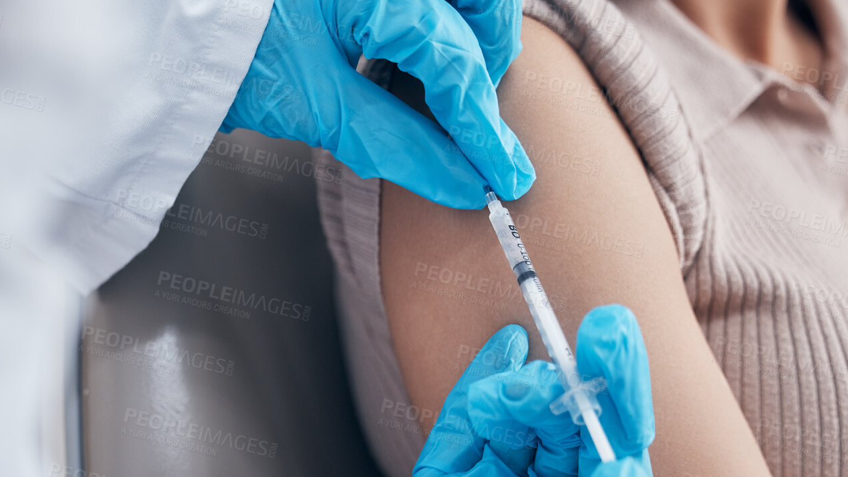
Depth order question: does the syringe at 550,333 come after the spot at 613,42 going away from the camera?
no
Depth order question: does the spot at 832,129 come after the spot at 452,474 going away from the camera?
yes
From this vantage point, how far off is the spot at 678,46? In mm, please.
approximately 454 mm
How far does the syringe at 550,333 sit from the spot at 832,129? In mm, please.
approximately 244 mm
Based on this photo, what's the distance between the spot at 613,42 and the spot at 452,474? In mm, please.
approximately 199 mm
